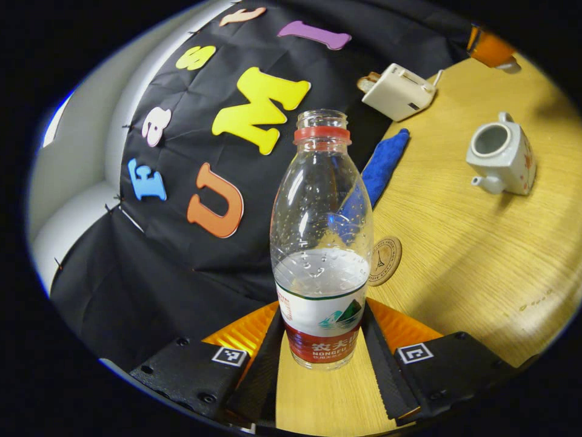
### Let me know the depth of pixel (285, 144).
65.2 centimetres

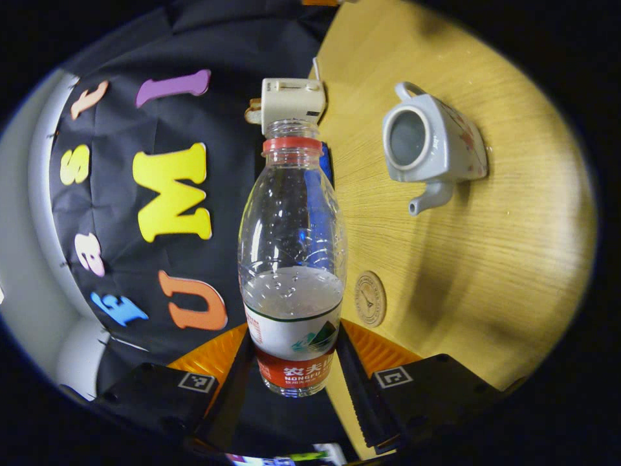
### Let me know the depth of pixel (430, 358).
6.9 centimetres

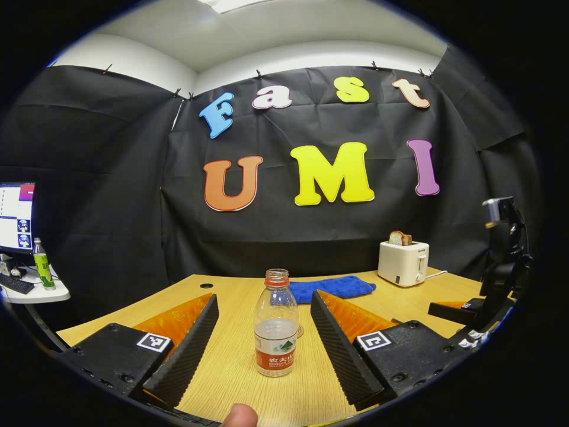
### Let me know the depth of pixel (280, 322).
17.4 centimetres

